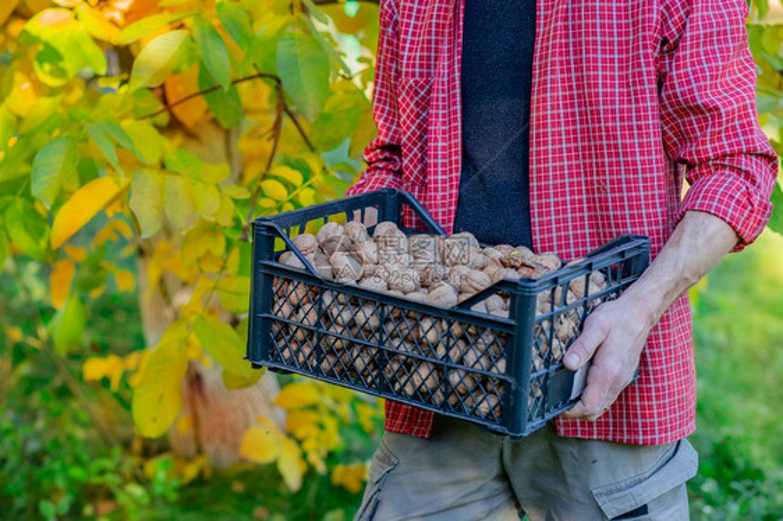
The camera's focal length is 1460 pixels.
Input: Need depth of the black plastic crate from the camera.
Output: I'd say 1.54 metres.
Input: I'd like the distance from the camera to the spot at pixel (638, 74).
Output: Somewhere near 1.70 metres.
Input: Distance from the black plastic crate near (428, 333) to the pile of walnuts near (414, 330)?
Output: It's about 0.02 metres.
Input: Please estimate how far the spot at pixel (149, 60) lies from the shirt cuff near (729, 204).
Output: Close to 0.78 metres.
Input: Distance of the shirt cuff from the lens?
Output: Roughly 1.64 metres.
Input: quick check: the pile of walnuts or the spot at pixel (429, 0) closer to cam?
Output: The pile of walnuts is closer.
